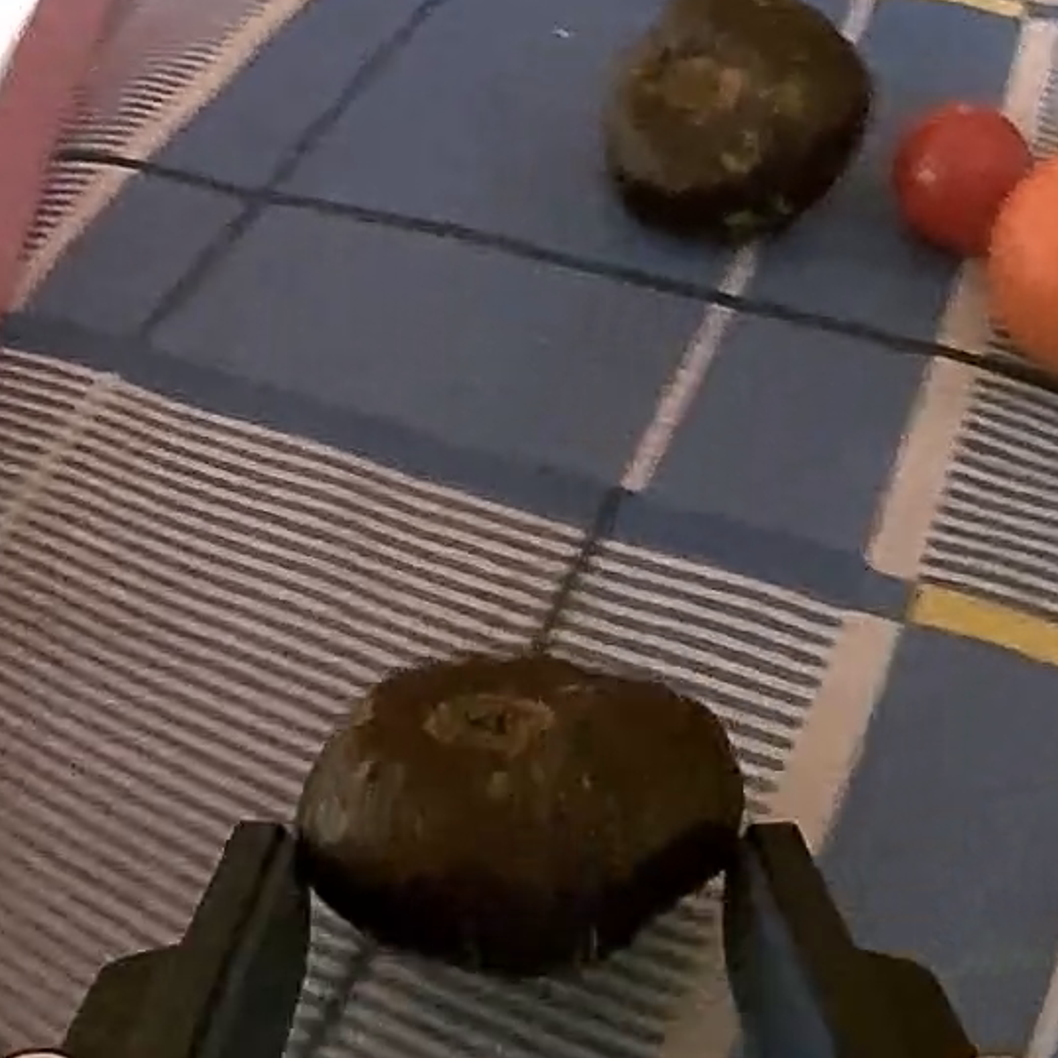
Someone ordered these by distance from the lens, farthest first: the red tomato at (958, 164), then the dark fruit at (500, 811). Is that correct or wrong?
Correct.
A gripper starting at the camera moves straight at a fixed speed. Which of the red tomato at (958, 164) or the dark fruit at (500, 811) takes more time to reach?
The red tomato.
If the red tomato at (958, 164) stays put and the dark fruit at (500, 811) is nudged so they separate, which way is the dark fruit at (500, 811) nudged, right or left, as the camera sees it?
Left.
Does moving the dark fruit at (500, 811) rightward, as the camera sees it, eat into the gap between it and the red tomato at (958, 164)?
Yes.
